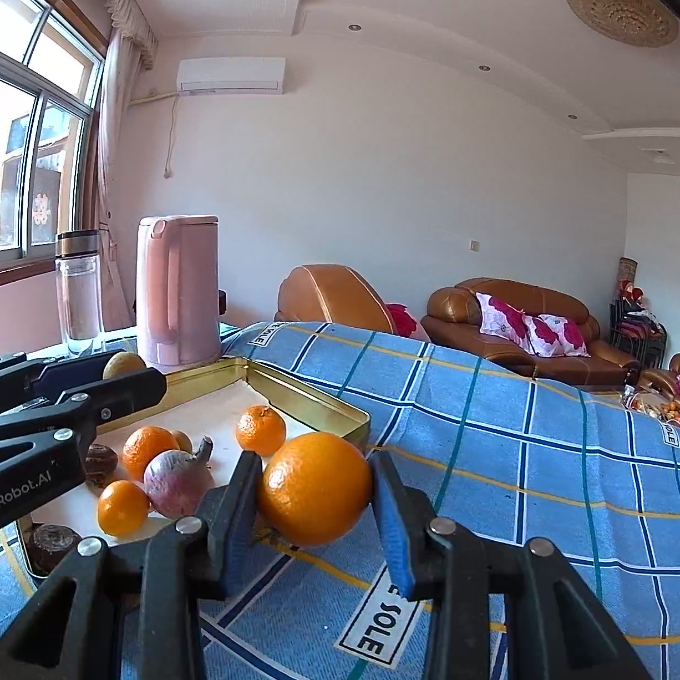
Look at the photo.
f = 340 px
Q1. is the orange @ (x=315, y=487) left or right of the yellow-green fruit @ (x=125, y=362) in this picture?
(A) left (B) right
A1. B

Q2. Quick one: the orange @ (x=315, y=487) wider than 2 centimeters?
(A) No (B) Yes
A2. B

Q3. Relative position in the image: is the tall pink plastic jug right or left of the gold tray @ (x=313, y=407)?
(A) right (B) left
A3. B

Q4. relative to the camera, is the yellow-green fruit @ (x=125, y=362) farther or closer than the tall pink plastic jug?
(A) closer (B) farther
A4. A

Q5. Does sliding the orange @ (x=315, y=487) across to the gold tray @ (x=313, y=407) bring it closer to the camera or take it farther from the camera?
(A) farther (B) closer
A5. A

Q6. Which way in the image, up or down, should the robot move the orange @ (x=315, y=487) to put it at the yellow-green fruit @ (x=125, y=362)?
(A) down (B) up
A6. B

